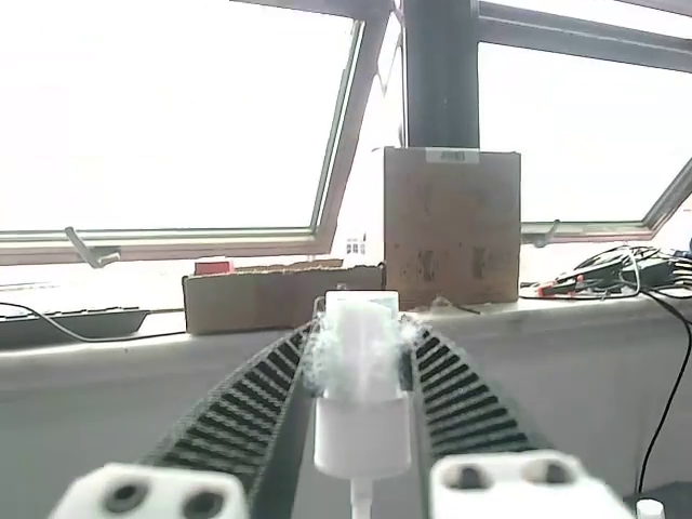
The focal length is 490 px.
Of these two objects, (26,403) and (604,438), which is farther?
(604,438)

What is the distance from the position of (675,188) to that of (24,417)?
183.8 cm

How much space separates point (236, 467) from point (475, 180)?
0.575 metres

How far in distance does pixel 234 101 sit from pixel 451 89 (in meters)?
0.376

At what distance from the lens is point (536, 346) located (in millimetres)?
611

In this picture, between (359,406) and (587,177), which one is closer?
(359,406)

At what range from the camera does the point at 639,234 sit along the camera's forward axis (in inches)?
65.39

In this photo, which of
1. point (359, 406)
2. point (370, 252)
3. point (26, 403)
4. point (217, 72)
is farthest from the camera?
point (217, 72)

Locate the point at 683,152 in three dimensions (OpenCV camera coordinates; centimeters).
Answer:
(104.0, -32.8, 150.5)

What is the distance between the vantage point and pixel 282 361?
11.9cm

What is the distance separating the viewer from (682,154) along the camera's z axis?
59.36 inches

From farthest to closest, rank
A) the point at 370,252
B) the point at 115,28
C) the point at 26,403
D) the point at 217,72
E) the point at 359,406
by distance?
1. the point at 217,72
2. the point at 115,28
3. the point at 370,252
4. the point at 26,403
5. the point at 359,406

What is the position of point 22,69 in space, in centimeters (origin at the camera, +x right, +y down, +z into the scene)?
(-47.6, -27.8, 71.4)

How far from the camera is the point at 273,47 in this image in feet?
2.676

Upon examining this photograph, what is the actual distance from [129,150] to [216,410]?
0.860 m

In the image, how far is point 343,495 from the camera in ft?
1.639

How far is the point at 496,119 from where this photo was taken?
1.124 m

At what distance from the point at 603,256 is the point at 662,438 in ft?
0.936

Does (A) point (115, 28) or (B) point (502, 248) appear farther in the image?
(A) point (115, 28)

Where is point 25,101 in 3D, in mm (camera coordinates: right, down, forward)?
(-490, -241, 743)

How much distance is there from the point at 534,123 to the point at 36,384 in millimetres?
1143

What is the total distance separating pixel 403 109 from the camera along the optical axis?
745mm

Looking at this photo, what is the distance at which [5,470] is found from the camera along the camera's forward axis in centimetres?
38.8
